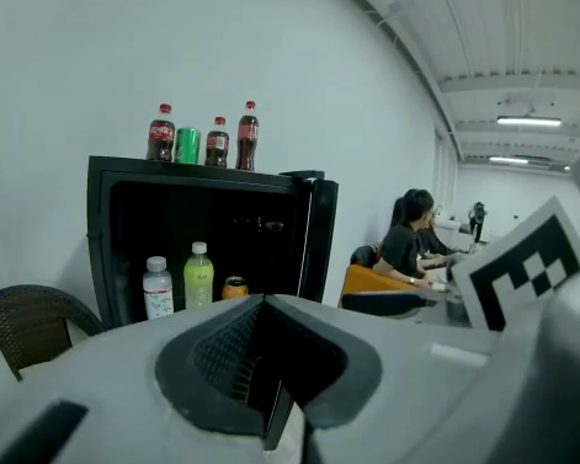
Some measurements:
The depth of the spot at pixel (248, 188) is 11.8 inches.
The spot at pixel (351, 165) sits 44.8 inches from the camera.
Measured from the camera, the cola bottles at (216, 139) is 16.4 inches away.
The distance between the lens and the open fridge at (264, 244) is 16.9 inches.
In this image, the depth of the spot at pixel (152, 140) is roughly 12.6 inches.
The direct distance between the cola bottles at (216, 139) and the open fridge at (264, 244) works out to 11.7 inches.
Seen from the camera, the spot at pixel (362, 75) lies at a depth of 41.7 inches.
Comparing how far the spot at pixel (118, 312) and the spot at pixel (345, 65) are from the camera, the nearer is the spot at pixel (118, 312).
